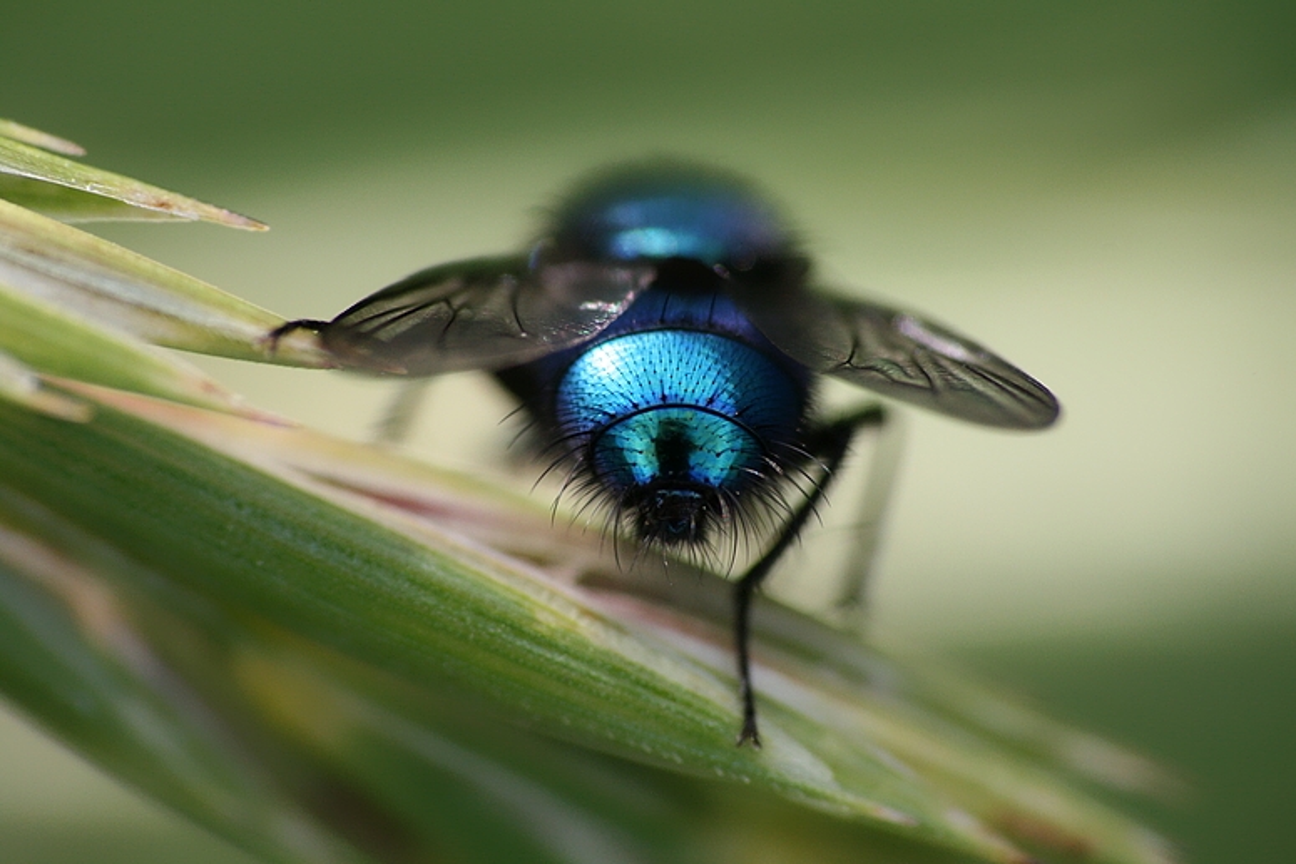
From where the picture was taken, the metallic blue fly @ (679, 358) is about 0.030 metres away.
Relative to the camera, point (1271, 527) sits at a depth of 0.046 metres.
Along the camera's viewing axis, point (54, 650) is 0.028 metres out.
Point (841, 442) and the metallic blue fly @ (679, 358) are 0.007 metres apart.
The picture puts point (1101, 553) at a depth of 0.045 metres.
